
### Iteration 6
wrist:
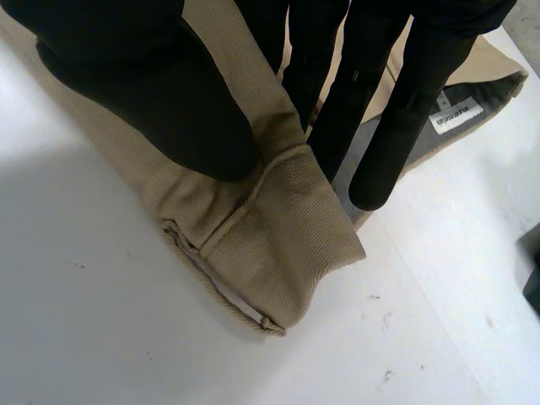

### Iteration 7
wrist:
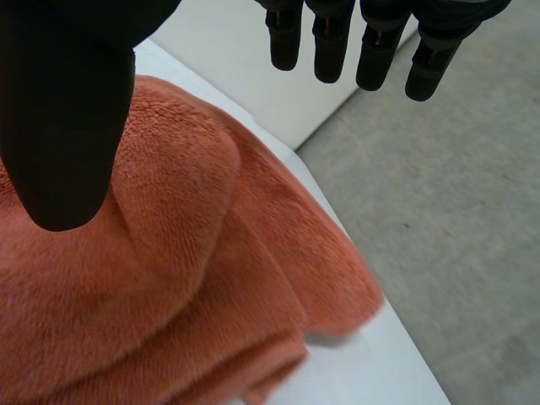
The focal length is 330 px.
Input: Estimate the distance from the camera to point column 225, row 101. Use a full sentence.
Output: The camera is separated from point column 225, row 101 by 672 millimeters.
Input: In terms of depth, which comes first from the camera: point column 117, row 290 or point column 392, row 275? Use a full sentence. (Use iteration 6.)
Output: Measured from the camera, the closer of point column 117, row 290 and point column 392, row 275 is point column 117, row 290.
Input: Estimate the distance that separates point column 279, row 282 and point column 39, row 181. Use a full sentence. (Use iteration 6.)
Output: The estimated distance from point column 39, row 181 to point column 279, row 282 is 90 millimeters.
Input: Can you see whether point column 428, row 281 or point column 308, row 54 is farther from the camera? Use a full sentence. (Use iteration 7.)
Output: Checking point column 428, row 281 against point column 308, row 54, the farther from the camera turns out to be point column 308, row 54.
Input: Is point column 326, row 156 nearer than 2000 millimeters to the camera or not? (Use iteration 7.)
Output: yes
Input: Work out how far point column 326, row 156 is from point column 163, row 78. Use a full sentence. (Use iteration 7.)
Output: The actual distance between point column 326, row 156 and point column 163, row 78 is close to 431 millimeters.
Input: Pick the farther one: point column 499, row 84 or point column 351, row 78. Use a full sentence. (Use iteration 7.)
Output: As for point column 499, row 84 and point column 351, row 78, the farther away is point column 351, row 78.
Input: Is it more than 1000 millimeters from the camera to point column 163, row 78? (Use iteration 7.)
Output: no
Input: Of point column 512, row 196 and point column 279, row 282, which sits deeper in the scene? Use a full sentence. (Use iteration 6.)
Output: Comparing how far point column 512, row 196 and point column 279, row 282 are from the camera, the farther is point column 512, row 196.
